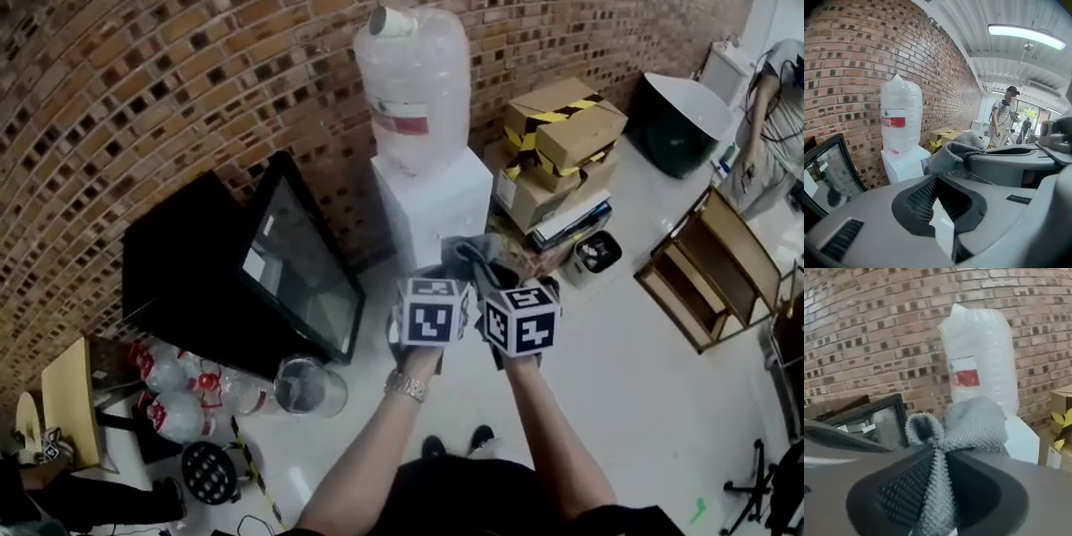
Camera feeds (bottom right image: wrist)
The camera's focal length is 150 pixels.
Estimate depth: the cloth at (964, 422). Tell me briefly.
Close to 4.2 inches.
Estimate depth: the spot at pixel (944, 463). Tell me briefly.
Close to 4.0 inches.
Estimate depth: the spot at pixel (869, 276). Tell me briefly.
Close to 23.7 inches.
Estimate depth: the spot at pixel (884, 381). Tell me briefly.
Close to 31.4 inches.
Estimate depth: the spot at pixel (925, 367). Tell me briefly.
Close to 30.3 inches.
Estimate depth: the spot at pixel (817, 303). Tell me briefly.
Close to 25.5 inches.
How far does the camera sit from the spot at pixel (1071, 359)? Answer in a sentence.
Its depth is about 29.2 inches.
